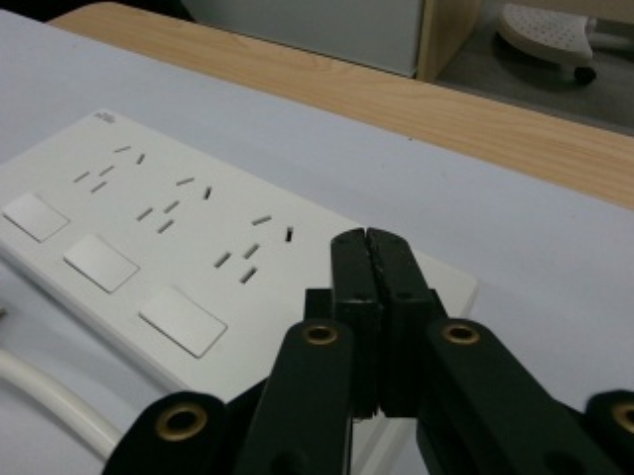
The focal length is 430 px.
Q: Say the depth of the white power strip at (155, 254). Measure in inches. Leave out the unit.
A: 6.4
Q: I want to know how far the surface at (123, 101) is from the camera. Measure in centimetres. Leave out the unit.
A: 28.4
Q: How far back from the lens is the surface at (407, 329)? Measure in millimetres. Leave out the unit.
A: 76
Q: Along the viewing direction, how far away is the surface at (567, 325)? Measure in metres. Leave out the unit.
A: 0.162
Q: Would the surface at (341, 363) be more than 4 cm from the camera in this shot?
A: Yes
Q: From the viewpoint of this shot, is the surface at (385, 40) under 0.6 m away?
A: No
